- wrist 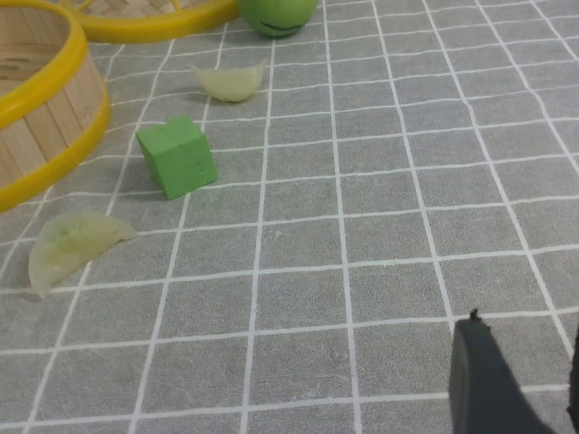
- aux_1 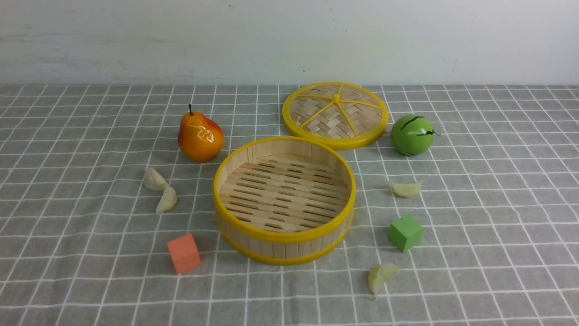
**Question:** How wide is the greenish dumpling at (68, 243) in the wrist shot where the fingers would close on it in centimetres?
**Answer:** 3 cm

